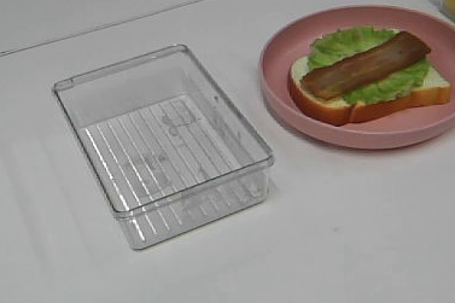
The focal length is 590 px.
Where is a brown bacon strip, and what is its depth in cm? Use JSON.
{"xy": [367, 66], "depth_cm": 55.3}
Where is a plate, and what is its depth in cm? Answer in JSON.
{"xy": [453, 54], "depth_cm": 59.0}
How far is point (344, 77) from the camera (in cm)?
54.9
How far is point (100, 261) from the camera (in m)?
0.467
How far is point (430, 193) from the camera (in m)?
0.496
